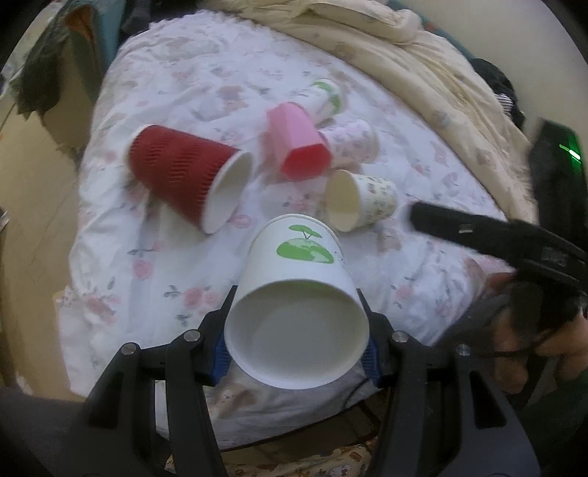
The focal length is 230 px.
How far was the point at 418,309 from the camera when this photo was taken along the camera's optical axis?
24.9 cm

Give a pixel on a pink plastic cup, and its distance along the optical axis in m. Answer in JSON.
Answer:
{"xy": [298, 143], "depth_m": 0.228}

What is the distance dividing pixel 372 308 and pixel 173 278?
0.698 feet

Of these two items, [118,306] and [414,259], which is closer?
[118,306]

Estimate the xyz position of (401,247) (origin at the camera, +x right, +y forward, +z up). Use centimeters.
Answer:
(14.4, 28.3, -1.5)

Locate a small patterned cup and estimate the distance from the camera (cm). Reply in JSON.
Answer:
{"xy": [362, 200], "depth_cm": 22.1}

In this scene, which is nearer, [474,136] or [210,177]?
[210,177]

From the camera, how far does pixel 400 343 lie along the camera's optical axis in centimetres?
7.1

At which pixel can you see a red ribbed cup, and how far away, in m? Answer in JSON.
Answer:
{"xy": [184, 176], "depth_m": 0.167}

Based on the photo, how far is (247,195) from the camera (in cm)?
25.5

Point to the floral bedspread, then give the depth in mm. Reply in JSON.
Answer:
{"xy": [176, 92], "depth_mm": 271}

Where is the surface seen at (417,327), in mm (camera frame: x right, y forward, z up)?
(156, 243, -117)

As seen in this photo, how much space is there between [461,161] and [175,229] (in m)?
0.585

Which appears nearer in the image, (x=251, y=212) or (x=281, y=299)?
(x=281, y=299)

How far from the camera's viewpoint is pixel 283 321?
7.7cm

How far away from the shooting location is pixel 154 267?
190mm

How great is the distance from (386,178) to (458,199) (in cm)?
18.3

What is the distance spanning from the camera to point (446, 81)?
46.7 centimetres

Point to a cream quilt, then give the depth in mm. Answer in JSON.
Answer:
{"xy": [404, 66], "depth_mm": 407}

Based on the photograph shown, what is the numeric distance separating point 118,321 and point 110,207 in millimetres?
114

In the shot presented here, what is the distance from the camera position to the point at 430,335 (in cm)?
24.7

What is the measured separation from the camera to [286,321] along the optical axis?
0.254ft
